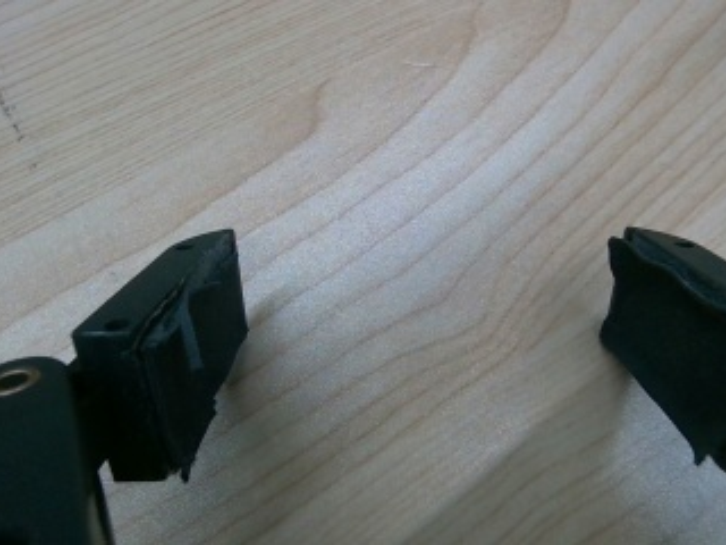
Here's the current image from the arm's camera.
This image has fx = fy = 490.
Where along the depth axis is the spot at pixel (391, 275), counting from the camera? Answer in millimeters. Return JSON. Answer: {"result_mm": 107}
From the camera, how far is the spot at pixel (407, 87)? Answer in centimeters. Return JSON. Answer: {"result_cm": 13.0}
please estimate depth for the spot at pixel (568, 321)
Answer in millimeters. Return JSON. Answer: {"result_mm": 100}
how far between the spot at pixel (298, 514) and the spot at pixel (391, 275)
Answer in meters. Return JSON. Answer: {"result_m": 0.050}
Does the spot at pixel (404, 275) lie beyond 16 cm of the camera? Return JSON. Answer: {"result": false}
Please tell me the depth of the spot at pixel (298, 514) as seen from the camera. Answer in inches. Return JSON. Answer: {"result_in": 3.5}
